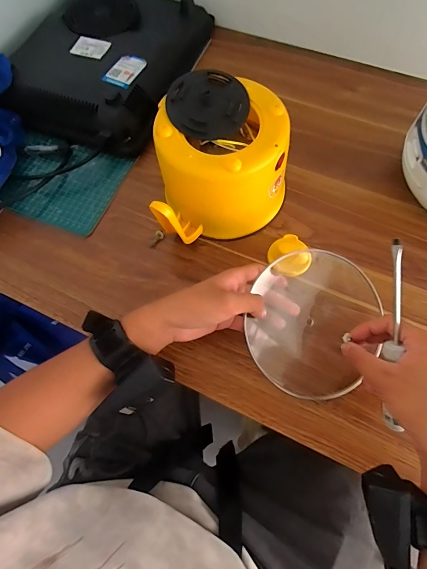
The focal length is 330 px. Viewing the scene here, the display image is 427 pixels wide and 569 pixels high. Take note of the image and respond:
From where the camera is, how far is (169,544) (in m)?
0.332

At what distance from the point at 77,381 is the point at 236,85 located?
0.372 metres

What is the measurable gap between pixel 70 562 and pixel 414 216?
1.689 ft

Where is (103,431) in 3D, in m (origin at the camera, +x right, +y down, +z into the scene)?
(-0.163, 0.217, 0.509)

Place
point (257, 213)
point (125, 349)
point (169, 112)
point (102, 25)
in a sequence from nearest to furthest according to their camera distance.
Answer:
point (125, 349)
point (169, 112)
point (257, 213)
point (102, 25)

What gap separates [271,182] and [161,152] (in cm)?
13.1

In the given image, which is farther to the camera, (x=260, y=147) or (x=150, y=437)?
(x=150, y=437)

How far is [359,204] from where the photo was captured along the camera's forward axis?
449 millimetres

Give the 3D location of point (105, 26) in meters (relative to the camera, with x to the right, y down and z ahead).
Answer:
(-0.183, -0.439, 0.547)

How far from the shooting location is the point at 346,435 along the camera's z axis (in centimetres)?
35.5

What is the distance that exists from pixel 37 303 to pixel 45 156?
0.784ft

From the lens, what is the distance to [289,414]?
1.198 feet

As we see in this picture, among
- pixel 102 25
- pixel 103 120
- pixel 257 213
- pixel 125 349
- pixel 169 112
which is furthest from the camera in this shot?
pixel 102 25

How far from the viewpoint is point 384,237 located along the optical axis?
42.9 cm

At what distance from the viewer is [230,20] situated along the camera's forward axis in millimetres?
579

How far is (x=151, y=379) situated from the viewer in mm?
322

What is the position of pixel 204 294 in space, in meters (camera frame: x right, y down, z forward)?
(-0.009, 0.009, 0.336)

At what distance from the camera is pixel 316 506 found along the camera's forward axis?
1.486 ft

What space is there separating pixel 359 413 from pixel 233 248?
0.243 m

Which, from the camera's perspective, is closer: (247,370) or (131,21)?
(247,370)

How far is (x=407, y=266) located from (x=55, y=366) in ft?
1.388

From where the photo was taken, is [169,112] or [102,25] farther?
[102,25]

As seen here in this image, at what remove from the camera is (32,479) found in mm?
308
